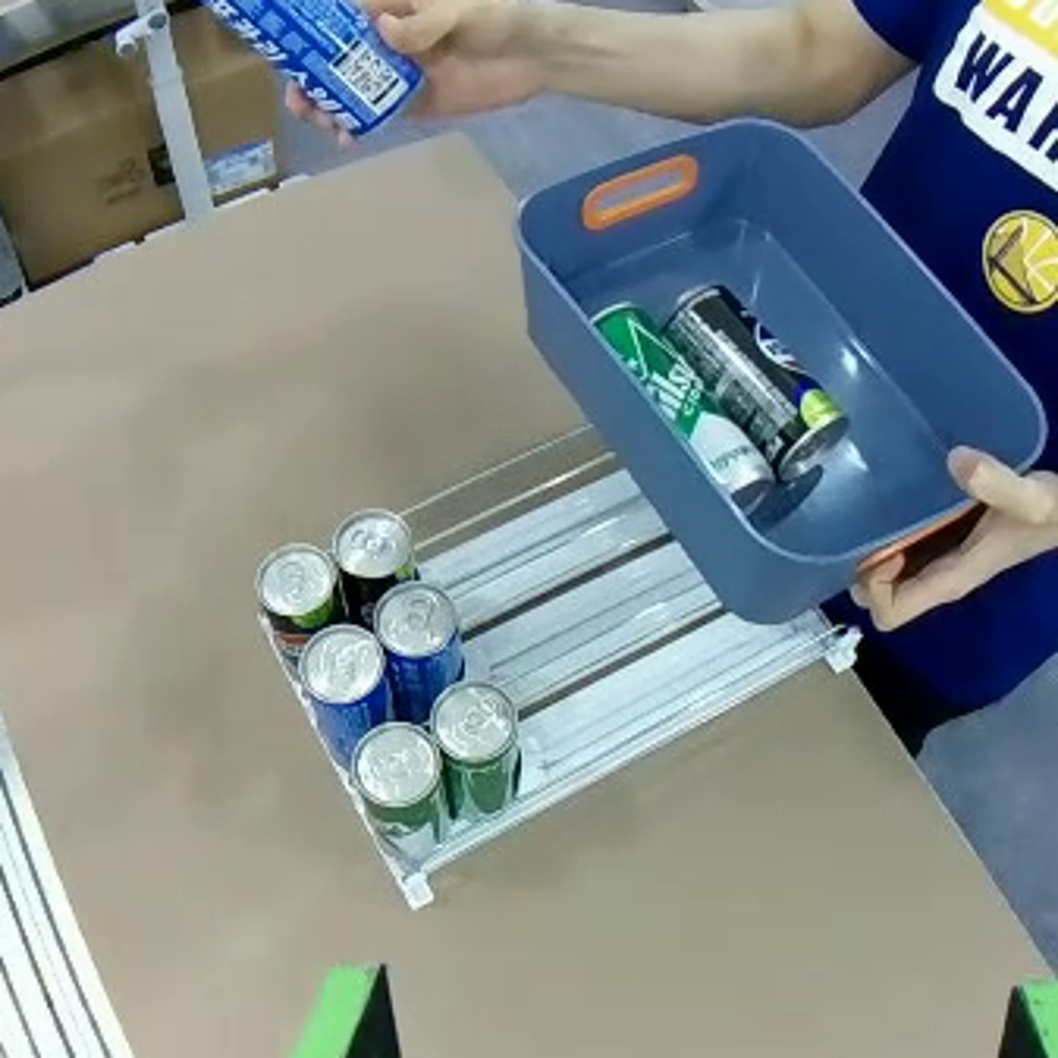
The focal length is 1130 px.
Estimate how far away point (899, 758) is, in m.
0.830
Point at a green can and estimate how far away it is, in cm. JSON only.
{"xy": [475, 723], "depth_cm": 65.7}
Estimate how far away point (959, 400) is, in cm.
61.3
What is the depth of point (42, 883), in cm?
83.8
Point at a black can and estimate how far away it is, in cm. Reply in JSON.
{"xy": [761, 384], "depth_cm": 59.5}
